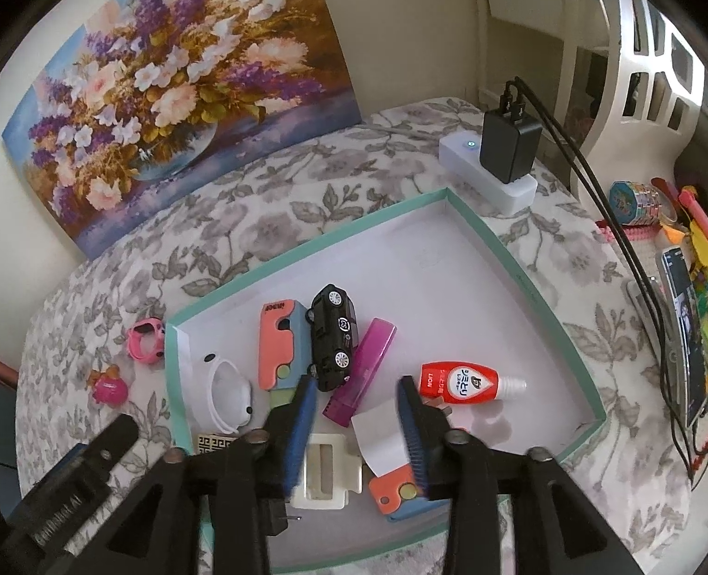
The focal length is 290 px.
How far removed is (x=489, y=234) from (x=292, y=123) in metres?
0.313

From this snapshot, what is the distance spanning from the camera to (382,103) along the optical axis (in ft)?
1.361

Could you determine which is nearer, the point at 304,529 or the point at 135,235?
the point at 304,529

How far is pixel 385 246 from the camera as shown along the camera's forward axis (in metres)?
0.248

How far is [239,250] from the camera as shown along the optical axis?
0.290m

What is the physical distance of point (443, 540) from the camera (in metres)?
0.126

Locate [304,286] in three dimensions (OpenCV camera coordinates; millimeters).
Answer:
(-43, -1, 243)

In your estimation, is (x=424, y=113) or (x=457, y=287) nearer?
(x=457, y=287)

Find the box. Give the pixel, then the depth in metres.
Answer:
(524, 278), 0.182 metres

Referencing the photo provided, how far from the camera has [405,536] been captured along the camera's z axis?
128 millimetres

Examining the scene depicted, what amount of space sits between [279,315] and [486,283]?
0.166 metres

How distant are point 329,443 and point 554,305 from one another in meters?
0.202

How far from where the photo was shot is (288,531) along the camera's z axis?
0.475 feet

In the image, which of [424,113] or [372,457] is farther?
[424,113]

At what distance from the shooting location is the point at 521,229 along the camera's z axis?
23.6cm

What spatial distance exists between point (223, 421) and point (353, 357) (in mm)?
105

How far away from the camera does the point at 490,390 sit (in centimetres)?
15.6

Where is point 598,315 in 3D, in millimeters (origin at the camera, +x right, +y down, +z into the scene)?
(212, 20, 178)
